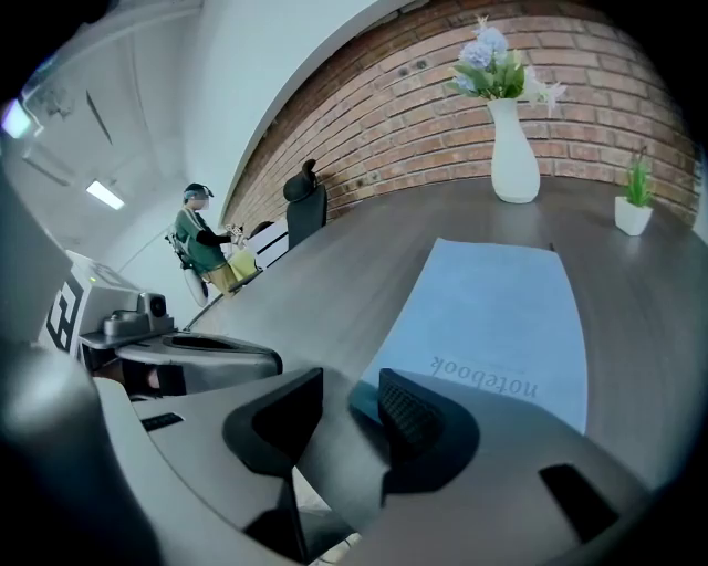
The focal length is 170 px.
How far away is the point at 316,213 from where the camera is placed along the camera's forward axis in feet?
2.352

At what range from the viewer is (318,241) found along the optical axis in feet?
1.727

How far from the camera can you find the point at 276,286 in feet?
1.248

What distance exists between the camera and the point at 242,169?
1190 millimetres

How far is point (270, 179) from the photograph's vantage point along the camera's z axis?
3.788 feet

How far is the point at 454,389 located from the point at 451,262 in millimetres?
145

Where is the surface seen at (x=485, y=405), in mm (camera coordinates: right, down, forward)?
(83, 72, 73)

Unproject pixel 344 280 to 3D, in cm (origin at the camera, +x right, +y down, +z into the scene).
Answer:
(-0.9, -1.3, 26.8)

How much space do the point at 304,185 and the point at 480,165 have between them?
0.763 metres

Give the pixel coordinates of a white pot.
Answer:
(633, 203)

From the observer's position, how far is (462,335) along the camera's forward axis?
0.380ft

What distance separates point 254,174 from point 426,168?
1455 millimetres

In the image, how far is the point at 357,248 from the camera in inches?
13.57

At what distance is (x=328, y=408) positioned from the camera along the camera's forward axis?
0.123 metres

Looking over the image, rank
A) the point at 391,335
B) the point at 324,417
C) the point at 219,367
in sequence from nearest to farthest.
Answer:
the point at 219,367 < the point at 324,417 < the point at 391,335

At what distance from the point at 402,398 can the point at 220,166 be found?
87.37 inches

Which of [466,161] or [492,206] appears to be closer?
[492,206]

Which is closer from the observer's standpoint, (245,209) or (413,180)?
(413,180)
